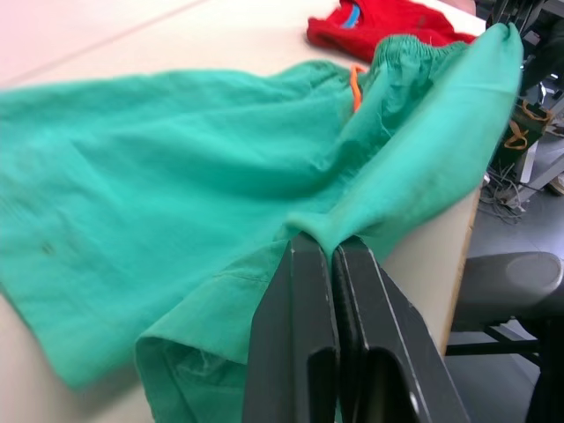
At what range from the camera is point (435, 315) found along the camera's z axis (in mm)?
232

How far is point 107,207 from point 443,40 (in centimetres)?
49.8

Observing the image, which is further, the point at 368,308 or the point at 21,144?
the point at 21,144

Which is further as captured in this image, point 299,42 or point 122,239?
point 299,42

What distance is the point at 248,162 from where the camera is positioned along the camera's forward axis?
0.763ft

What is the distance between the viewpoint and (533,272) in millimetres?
421

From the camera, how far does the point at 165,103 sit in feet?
0.869

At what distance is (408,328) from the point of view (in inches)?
2.40

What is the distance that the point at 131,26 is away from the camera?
37.2 centimetres

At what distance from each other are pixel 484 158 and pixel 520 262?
373 millimetres

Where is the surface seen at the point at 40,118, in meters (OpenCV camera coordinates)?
(-0.167, -0.064, 0.237)

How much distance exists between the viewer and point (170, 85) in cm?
27.5

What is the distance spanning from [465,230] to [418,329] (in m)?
0.260

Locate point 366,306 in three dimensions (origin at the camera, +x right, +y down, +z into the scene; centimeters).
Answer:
(1.5, 1.7, 6.3)

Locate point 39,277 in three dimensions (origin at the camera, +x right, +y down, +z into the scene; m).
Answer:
(-0.125, 0.034, 0.176)

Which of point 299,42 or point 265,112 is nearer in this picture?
point 265,112

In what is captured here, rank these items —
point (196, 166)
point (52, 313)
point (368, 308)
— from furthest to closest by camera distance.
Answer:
point (196, 166), point (52, 313), point (368, 308)

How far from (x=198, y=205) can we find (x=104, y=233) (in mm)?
56

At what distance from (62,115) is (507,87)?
276 millimetres

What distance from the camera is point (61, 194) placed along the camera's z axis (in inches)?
7.85

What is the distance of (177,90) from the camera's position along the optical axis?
273 mm

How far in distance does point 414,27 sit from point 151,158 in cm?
45.9

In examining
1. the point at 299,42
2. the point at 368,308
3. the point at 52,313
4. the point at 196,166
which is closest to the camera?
the point at 368,308
